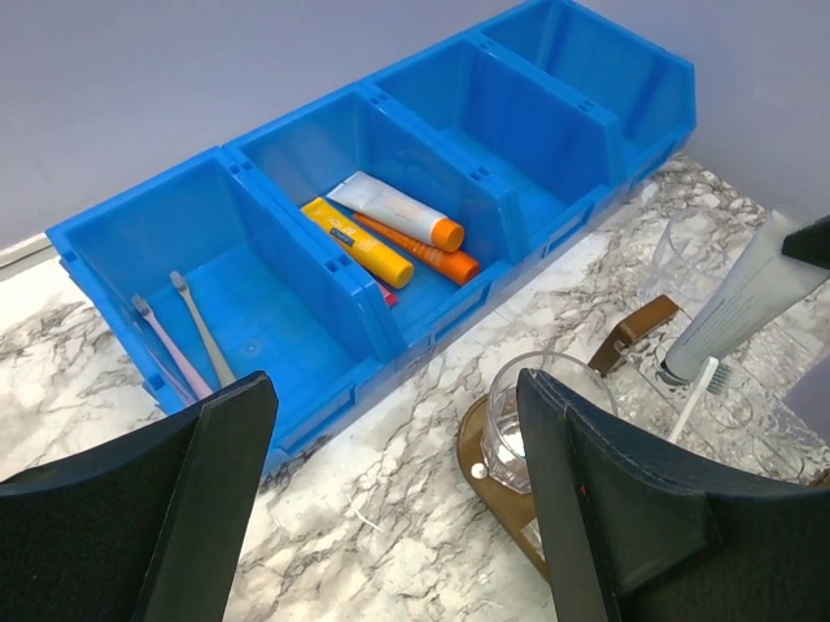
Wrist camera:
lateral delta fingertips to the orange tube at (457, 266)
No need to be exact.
Approximately 5 cm right.
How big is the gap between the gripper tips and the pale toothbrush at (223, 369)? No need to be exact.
33 cm from the fingertips.
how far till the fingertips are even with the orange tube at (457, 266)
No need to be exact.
27 cm.
